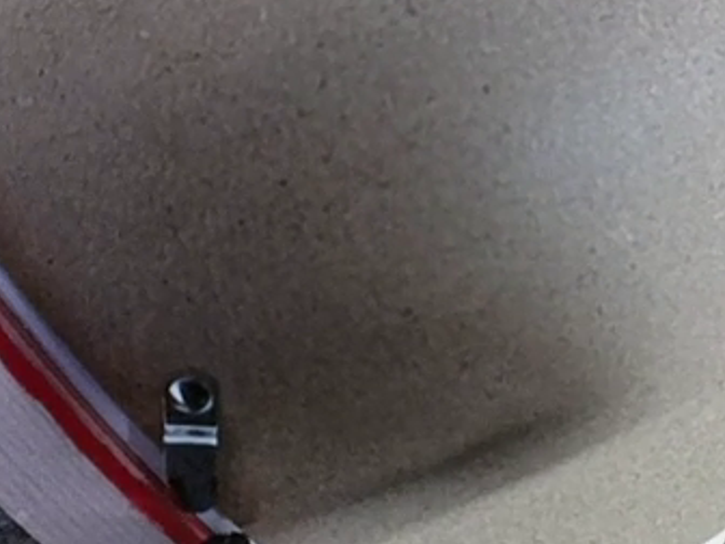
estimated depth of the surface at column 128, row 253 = 4 in
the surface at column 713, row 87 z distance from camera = 4 in
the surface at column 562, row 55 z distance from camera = 4 in
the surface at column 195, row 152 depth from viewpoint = 4 in
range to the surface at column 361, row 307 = 4 in
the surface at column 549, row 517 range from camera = 5 in
